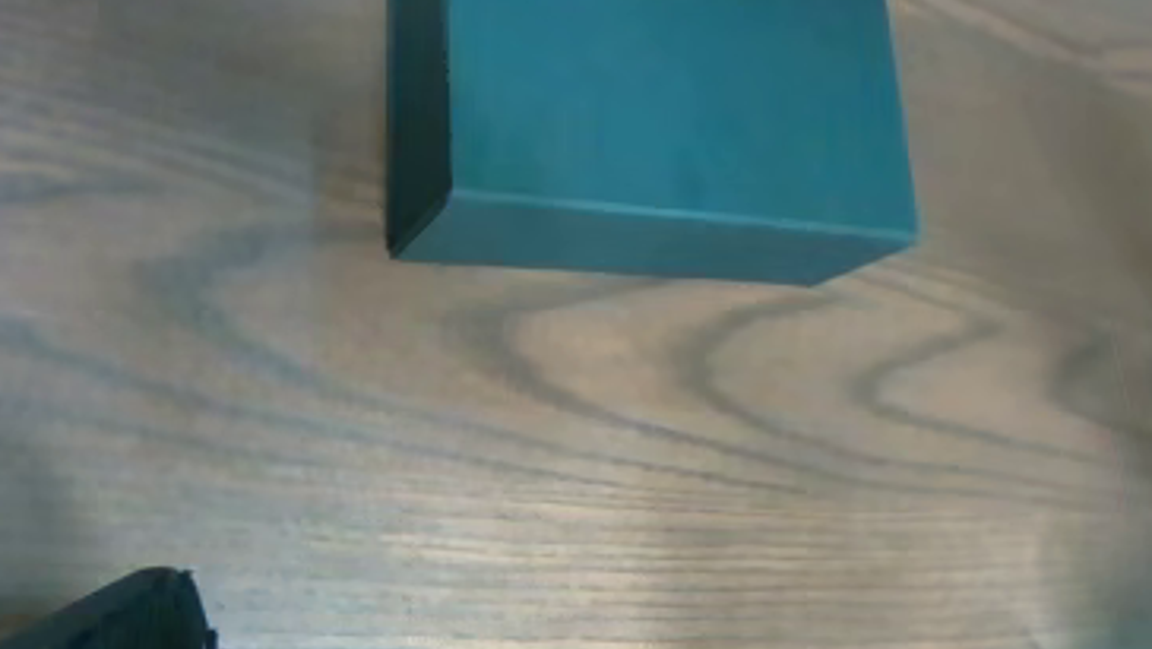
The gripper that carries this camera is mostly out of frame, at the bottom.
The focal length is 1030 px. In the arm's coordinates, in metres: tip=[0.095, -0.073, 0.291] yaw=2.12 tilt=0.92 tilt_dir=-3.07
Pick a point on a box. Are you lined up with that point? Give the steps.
Box: pixel (647, 102)
Where the gripper would land if lowered straight down: (243, 622)
Error right in the image ≈ 0.101 m
Error up in the image ≈ 0.183 m
Image right, in the arm's axes = (cos(yaw), sin(yaw)) = (cos(2.12), sin(2.12)) = (-0.522, 0.853)
Image up, in the arm's axes = (-sin(yaw), cos(yaw)) = (-0.853, -0.522)
Move = error right × image right + error up × image up = 0.101 × (-0.522, 0.853) + 0.183 × (-0.853, -0.522) = (-0.209, -0.009) m
New position = tip + move = (0.095, -0.073) + (-0.209, -0.009) = (-0.114, -0.082) m
Distance to move = √((-0.209)² + (-0.009)²) = 0.209 m
Lined up (within 0.02 m)? 0.209 ≥ 0.02, so no
